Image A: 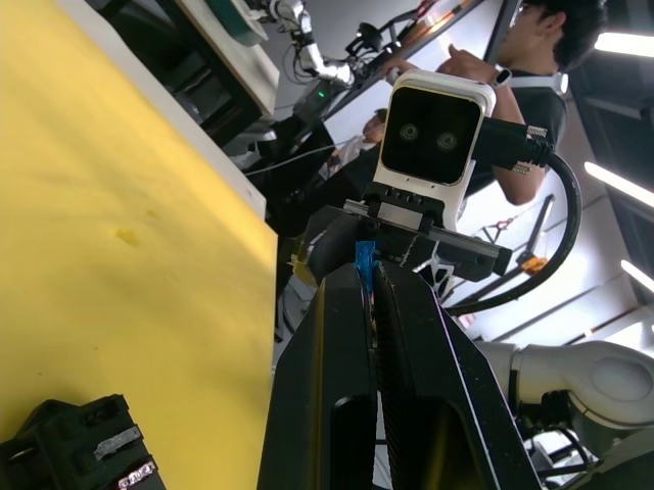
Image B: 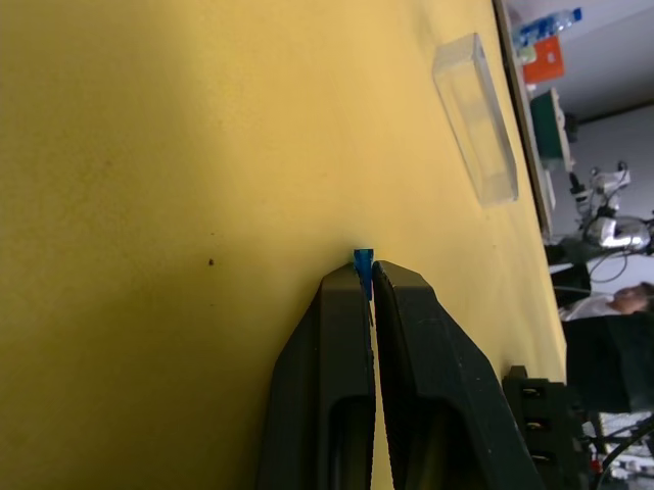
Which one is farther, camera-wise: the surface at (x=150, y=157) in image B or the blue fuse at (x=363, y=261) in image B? blue fuse at (x=363, y=261) in image B
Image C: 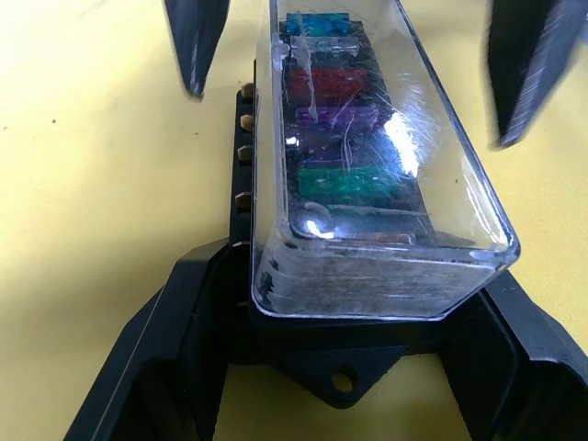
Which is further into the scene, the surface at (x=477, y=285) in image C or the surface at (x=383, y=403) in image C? surface at (x=383, y=403) in image C
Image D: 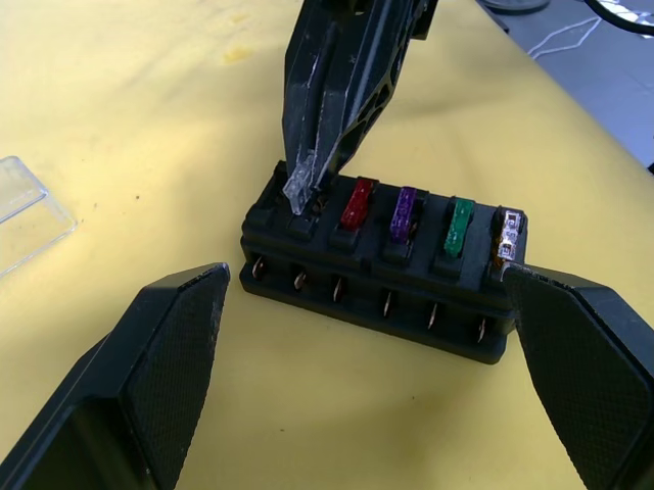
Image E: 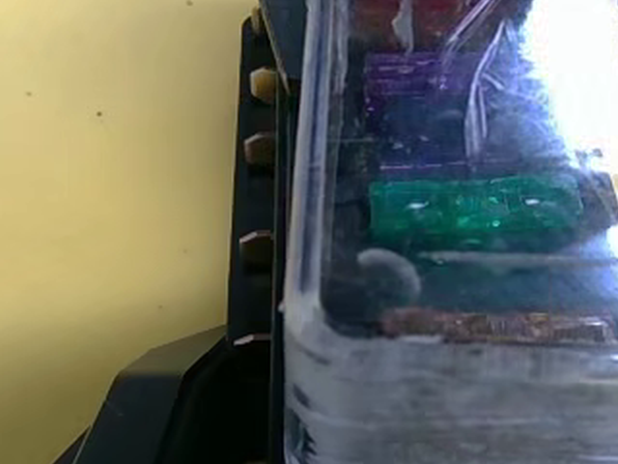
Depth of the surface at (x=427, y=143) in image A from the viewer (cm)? 18.7
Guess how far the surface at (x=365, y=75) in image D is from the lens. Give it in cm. 12.0
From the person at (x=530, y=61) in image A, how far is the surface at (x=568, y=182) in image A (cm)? 92.2
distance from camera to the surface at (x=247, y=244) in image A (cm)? 52.3
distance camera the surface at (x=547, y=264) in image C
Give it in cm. 10.1
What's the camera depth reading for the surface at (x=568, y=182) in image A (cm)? 19.1
